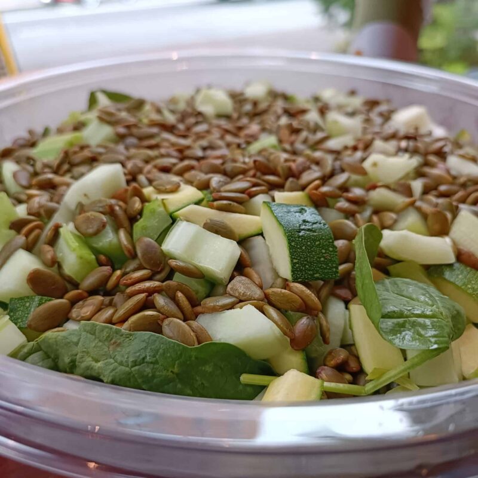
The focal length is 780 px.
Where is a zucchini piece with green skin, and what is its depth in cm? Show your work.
Location: (231, 218)
Edges: (172, 214), (261, 227)
Size in the image = √((261 - 172)² + (227 - 214)²) = 90 px
Physical size ≈ 2.5 cm
Distance from the camera = focal length × physical size / size in the image = 780 × 2.5 / 90 = 21.7 cm
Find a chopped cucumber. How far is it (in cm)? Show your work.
Location: (245, 331)
Edges: (199, 316), (288, 346)
Size in the image = √((288 - 199)² + (346 - 316)²) = 94 px
Physical size ≈ 2.3 cm
Distance from the camera = focal length × physical size / size in the image = 780 × 2.3 / 94 = 19.1 cm
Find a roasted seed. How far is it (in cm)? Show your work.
Location: (49, 315)
Edges: (28, 327), (70, 303)
Size in the image = √((70 - 28)² + (327 - 303)²) = 48 px
Physical size ≈ 1.2 cm
Distance from the camera = focal length × physical size / size in the image = 780 × 1.2 / 48 = 19.5 cm
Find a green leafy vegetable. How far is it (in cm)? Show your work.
Location: (147, 361)
Edges: (25, 345), (270, 373)
Size in the image = √((270 - 25)² + (373 - 345)²) = 247 px
Physical size ≈ 5.7 cm
Distance from the camera = focal length × physical size / size in the image = 780 × 5.7 / 247 = 18.0 cm
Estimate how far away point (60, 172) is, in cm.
25.7
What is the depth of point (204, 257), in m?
0.20
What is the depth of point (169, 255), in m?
0.20
